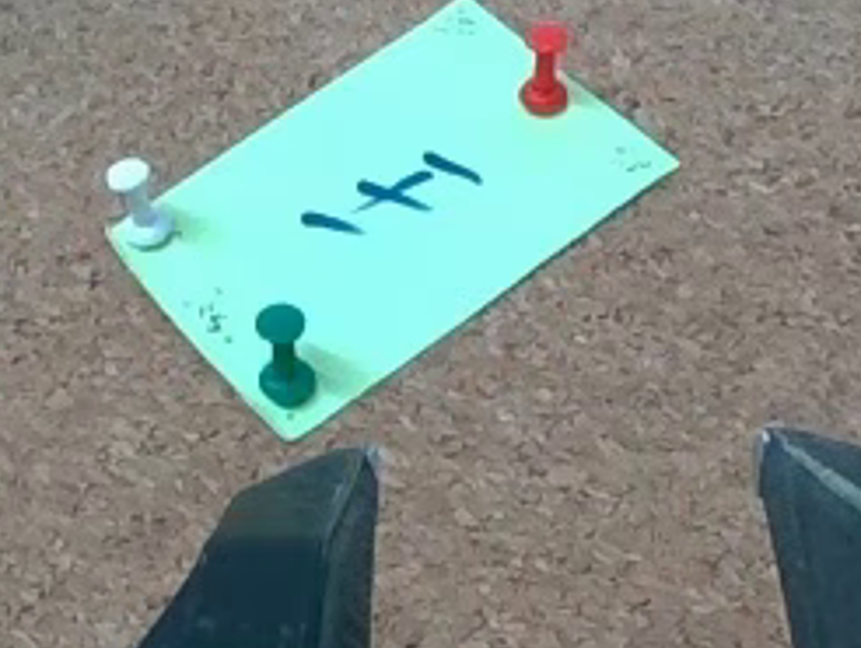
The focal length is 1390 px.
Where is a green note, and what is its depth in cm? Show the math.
Position in the image: (386, 222)
Endpoints: (190, 345), (523, 107)
Span in the image = √((523 − 190)² + (345 − 107)²) = 409 px
True span ≈ 6.4 cm
Depth = focal length × true span ÷ span in the image = 1390 × 6.4 ÷ 409 = 21.8 cm
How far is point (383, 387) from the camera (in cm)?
19.1
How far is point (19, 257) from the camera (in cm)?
20.7
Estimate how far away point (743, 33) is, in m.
0.22
